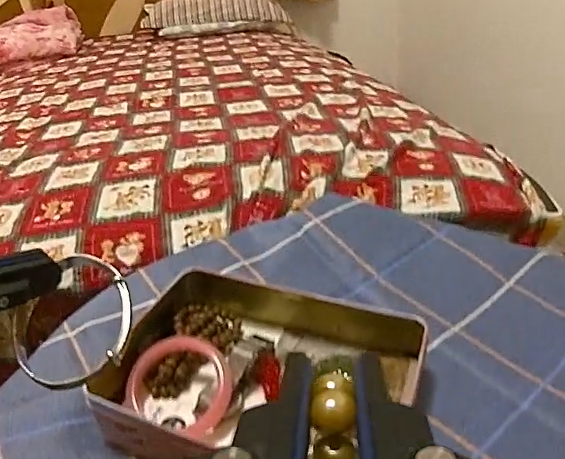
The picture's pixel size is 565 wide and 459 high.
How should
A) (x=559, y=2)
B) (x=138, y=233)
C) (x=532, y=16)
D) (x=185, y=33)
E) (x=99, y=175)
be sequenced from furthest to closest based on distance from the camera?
(x=185, y=33), (x=532, y=16), (x=559, y=2), (x=99, y=175), (x=138, y=233)

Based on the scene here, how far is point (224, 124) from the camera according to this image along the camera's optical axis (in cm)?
86.1

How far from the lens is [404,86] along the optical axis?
2.47m

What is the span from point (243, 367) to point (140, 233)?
10.32 inches

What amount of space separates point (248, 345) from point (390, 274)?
17.1 centimetres

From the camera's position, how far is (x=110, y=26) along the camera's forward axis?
2055mm

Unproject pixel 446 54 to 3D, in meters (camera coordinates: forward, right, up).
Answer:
(2.047, 0.748, 0.825)

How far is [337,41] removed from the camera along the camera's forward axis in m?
2.44

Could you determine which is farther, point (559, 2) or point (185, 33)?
point (185, 33)

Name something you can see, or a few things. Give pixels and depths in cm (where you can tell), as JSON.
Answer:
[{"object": "blue checked tablecloth", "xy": [537, 379], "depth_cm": 32.6}, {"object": "pink bangle", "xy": [215, 385]}]

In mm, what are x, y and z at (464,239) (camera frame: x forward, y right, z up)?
(479, 191, -10)

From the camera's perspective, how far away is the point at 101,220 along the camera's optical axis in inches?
21.69

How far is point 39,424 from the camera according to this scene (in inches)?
11.45

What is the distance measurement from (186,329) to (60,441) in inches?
5.22

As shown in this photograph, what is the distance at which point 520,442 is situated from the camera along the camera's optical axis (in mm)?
279

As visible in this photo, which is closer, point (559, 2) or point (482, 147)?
point (482, 147)

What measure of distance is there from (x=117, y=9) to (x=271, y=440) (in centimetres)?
236.4

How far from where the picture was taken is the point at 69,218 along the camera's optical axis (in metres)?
0.56
